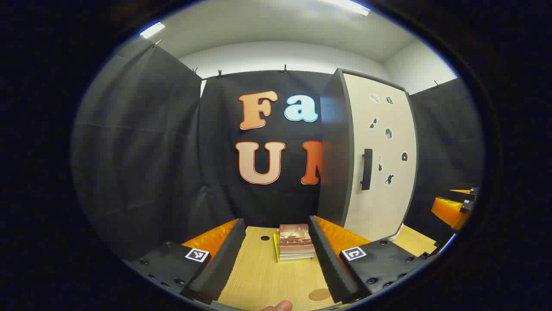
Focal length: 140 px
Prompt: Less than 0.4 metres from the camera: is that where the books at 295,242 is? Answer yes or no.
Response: no

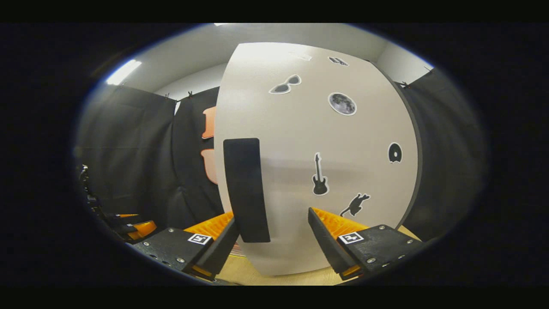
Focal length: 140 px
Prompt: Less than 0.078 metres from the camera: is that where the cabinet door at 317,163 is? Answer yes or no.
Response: no

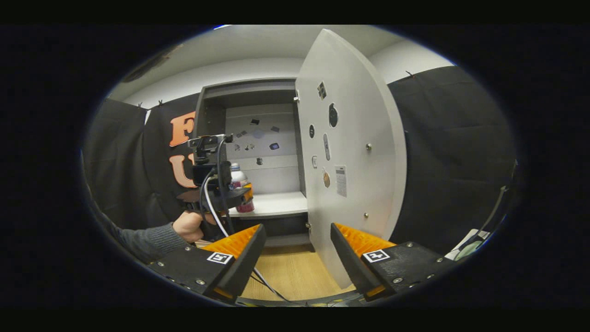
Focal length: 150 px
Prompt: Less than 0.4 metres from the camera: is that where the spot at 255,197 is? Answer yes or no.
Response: no

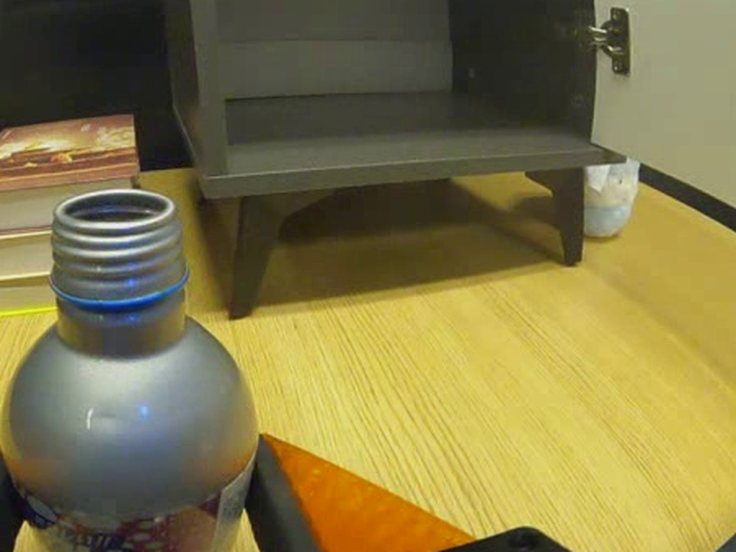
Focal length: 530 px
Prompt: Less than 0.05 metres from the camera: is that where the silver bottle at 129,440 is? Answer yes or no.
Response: no

